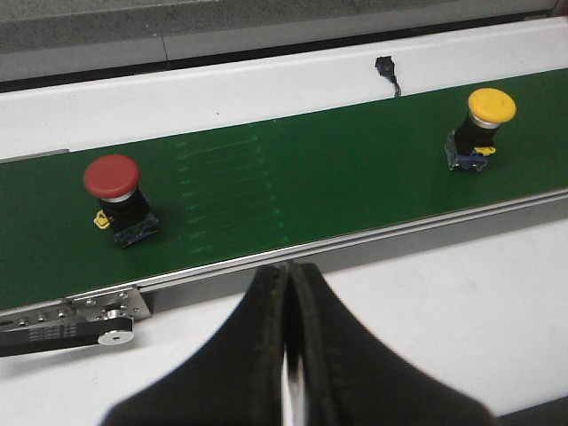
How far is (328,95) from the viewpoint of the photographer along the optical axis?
1.861 feet

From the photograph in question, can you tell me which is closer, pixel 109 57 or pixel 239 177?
pixel 239 177

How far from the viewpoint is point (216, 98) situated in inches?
21.98

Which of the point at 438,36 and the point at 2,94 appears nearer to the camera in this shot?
the point at 2,94

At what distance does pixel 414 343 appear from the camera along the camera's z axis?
387 millimetres

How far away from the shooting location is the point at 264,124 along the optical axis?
17.29 inches

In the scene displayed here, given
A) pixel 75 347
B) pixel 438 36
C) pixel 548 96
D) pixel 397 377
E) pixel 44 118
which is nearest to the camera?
pixel 397 377

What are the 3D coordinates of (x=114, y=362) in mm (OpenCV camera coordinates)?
(-144, 144, 373)

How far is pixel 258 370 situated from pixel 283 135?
37.3 cm

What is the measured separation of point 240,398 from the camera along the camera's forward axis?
60 mm

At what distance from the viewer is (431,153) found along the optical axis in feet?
1.378

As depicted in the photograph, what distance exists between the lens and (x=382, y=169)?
16.14 inches

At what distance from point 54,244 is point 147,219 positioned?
0.080 m

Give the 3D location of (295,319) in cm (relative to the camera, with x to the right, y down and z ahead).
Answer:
(0.2, 3.0, 10.3)

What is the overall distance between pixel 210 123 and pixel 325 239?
9.54 inches

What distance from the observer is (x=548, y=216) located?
466mm

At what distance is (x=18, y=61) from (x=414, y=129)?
473 millimetres

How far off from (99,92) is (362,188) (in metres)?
0.367

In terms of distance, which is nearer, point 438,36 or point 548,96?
point 548,96

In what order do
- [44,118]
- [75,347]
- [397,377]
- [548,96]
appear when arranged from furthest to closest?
1. [44,118]
2. [548,96]
3. [75,347]
4. [397,377]

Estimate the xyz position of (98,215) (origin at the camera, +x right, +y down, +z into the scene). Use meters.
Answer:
(-0.157, 0.018, 0.369)

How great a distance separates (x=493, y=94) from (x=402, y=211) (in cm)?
12.2

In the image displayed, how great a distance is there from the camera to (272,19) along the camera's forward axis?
0.556m
